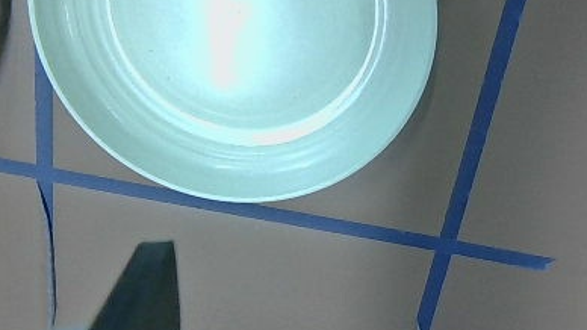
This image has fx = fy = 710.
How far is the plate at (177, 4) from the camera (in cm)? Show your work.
Physical size ≈ 19.6 cm
Endpoints: (29, 4), (434, 4)
Size in the image = 434 - 29 = 405 px
Depth = focal length · physical size / size in the image = 710 · 19.6 / 405 = 34.4 cm
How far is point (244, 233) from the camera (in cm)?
42.2
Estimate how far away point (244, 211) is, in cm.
41.6
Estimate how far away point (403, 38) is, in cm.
34.7
